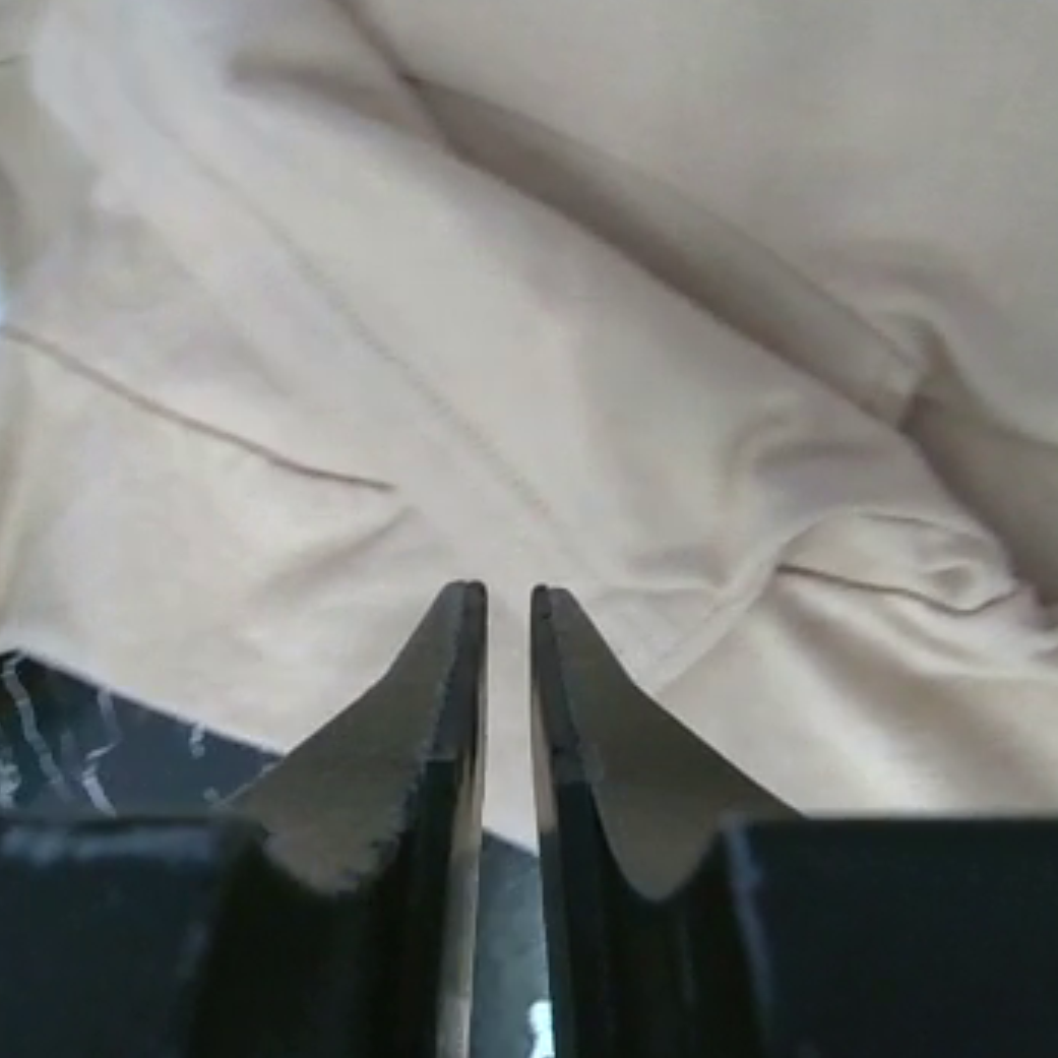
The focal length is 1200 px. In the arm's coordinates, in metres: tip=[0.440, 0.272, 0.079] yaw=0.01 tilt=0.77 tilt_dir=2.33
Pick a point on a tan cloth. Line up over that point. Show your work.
Tan cloth: at (589, 150)
Spot straight below the gripper: (694, 483)
Offset right in the image ≈ -0.023 m
Offset up in the image ≈ 0.050 m
Image right, in the arm's axes = (cos(yaw), sin(yaw)) = (cos(0.01), sin(0.01)) = (1.000, 0.010)
Image up, in the arm's axes = (-sin(yaw), cos(yaw)) = (-0.010, 1.000)
Move = offset right · image right + offset up · image up = -0.023 · (1.000, 0.010) + 0.050 · (-0.010, 1.000) = (-0.024, 0.050) m
New position = tip + move = (0.440, 0.272) + (-0.024, 0.050) = (0.416, 0.322) m
Distance to move = √((-0.024)² + 0.050²) = 0.055 m
Lined up to begin with (within 0.02 m)? 0.055 ≥ 0.02, so no
